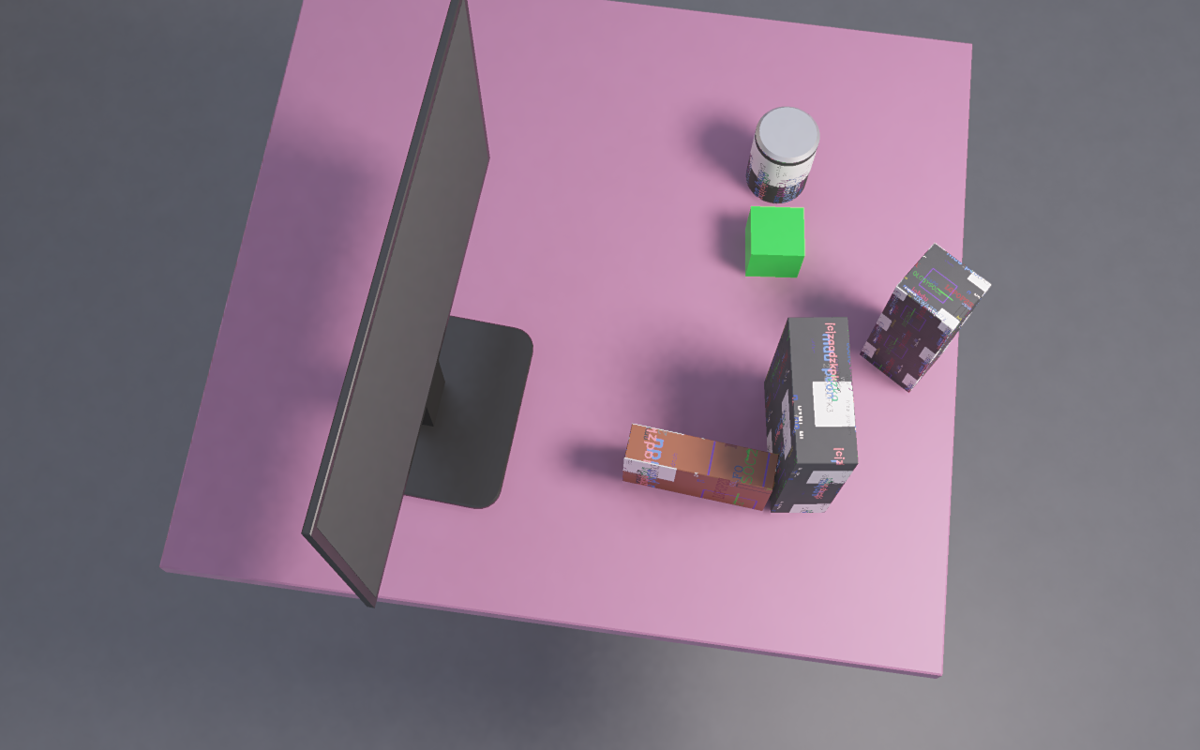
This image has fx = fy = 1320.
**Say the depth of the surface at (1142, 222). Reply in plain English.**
Approximately 2.49 m.

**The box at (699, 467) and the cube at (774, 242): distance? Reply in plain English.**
Close to 0.30 m.

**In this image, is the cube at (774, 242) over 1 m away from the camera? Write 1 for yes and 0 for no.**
1

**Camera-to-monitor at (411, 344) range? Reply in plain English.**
Maybe 1.24 m.

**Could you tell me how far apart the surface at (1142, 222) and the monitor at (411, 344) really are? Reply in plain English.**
~1.76 m

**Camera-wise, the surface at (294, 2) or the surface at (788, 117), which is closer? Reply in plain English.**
I'd say the surface at (788, 117).

